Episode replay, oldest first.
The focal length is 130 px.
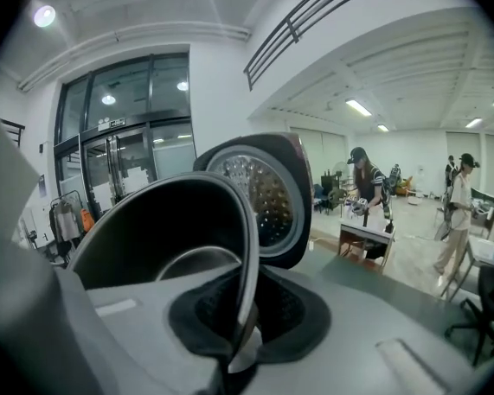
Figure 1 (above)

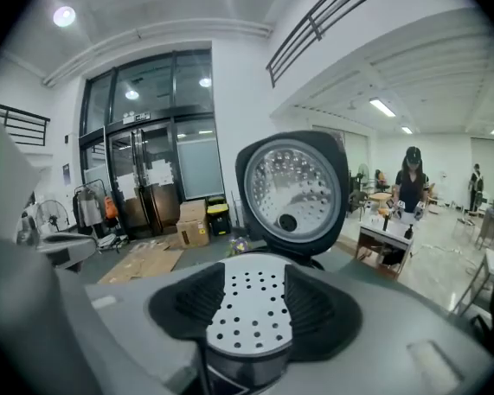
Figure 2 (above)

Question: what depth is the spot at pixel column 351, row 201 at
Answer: Approx. 303 cm.

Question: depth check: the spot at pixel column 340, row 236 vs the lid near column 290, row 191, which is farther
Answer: The spot at pixel column 340, row 236.

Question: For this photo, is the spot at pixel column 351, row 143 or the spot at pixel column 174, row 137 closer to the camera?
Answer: The spot at pixel column 174, row 137.

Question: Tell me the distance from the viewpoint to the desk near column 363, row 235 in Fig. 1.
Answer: Approx. 104 cm.

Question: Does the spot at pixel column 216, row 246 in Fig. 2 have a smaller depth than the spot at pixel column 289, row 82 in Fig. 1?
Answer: No.

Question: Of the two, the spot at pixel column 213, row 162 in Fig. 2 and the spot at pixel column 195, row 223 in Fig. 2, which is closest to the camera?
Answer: The spot at pixel column 195, row 223 in Fig. 2.

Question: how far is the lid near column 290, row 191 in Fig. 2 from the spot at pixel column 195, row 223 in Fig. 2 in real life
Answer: Approx. 207 cm.

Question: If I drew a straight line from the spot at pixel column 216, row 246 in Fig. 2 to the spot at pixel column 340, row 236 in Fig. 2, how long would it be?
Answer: Approx. 224 cm.

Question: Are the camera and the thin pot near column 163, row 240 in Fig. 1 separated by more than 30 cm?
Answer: No.

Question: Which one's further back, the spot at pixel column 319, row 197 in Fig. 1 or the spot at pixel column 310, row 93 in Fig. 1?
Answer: The spot at pixel column 319, row 197 in Fig. 1.

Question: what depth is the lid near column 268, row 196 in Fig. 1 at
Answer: Approx. 21 cm.

